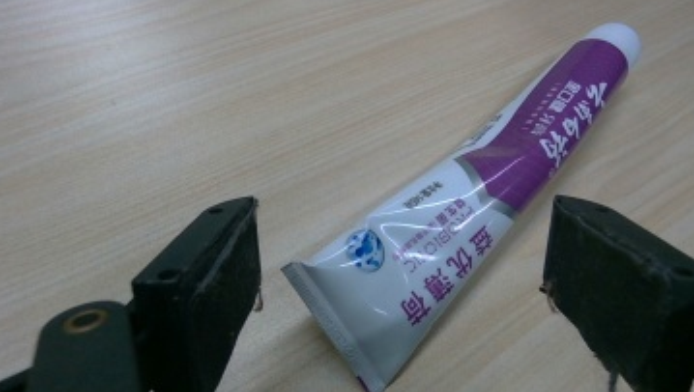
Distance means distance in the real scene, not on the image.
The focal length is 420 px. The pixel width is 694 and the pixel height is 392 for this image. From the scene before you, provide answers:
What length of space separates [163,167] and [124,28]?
9.1 cm

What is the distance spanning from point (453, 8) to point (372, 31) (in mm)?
56

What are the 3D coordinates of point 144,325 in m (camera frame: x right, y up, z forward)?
(-0.031, -0.020, 0.066)

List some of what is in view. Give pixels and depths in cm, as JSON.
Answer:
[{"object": "desk", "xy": [155, 76], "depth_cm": 18.8}]

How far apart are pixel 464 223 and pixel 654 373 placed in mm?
69

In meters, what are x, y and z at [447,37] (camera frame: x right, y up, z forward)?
(0.054, 0.085, 0.221)

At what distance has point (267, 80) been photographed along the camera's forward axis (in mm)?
192

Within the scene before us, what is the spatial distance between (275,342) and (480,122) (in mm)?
127

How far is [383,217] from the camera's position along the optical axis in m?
0.126

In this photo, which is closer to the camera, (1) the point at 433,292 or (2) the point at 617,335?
(2) the point at 617,335

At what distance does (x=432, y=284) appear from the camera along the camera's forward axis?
123mm

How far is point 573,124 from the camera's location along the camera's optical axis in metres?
0.154

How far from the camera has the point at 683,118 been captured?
0.198 metres

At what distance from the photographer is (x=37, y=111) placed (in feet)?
0.564

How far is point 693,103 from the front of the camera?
0.206 m

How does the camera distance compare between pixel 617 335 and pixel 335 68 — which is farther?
pixel 335 68

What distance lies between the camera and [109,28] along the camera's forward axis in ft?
0.670

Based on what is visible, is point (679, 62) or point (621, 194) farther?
point (679, 62)
